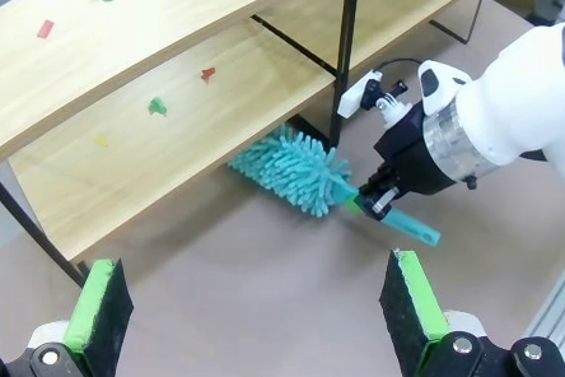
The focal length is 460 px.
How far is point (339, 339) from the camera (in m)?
0.539
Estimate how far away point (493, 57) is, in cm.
83.4
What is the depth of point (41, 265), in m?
0.610
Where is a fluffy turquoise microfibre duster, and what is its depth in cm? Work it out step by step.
Pixel: (290, 164)
Edges: (279, 195), (312, 139)
Size in pixels = sqrt((312 - 279)^2 + (195 - 139)^2) = 65 px
Real size: about 8.7 cm
Distance = focal length * real size / size in pixels = 460 * 8.7 / 65 = 61.6 cm
